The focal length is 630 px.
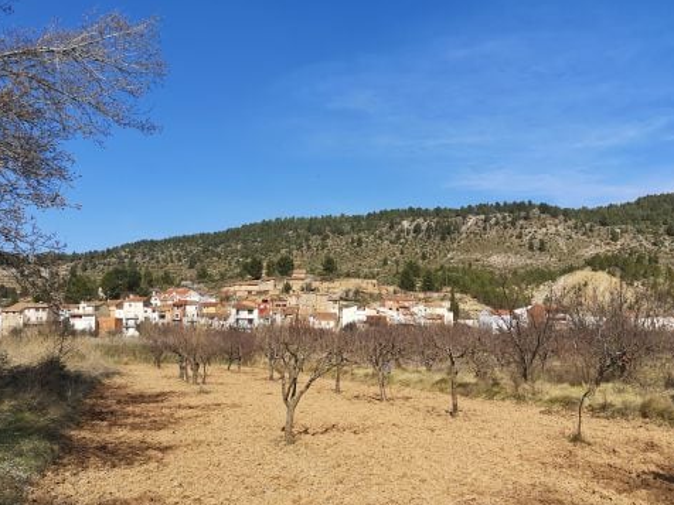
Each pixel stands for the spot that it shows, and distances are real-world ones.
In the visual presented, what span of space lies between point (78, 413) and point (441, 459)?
10067 millimetres

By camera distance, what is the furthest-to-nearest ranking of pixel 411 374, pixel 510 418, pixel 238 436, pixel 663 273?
1. pixel 663 273
2. pixel 411 374
3. pixel 510 418
4. pixel 238 436

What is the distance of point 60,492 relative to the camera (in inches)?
359

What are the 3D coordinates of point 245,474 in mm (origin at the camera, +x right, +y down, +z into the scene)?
(-1566, 3821, 10901)

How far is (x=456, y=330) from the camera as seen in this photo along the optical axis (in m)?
37.5

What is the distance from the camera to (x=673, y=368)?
93.3 ft

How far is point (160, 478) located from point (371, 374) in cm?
2292

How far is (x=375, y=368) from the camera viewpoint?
92.3 ft

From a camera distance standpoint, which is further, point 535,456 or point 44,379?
point 44,379

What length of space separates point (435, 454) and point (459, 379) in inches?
569

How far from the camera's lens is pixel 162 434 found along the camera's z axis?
49.3 feet

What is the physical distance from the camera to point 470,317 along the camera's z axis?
77871 millimetres

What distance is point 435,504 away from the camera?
9.04 m

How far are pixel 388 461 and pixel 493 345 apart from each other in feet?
72.1

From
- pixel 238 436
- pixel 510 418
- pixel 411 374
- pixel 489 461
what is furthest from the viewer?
pixel 411 374

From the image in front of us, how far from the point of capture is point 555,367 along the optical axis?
2749 cm

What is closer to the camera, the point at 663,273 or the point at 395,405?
the point at 395,405

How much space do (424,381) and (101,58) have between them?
23259 millimetres

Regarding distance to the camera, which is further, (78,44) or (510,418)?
(510,418)

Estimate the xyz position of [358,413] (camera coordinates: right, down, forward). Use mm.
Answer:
(665, 4860, 19038)

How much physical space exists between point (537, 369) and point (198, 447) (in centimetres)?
1741

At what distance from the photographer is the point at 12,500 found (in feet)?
26.8

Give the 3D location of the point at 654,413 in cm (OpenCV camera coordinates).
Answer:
(900, 457, 1776)
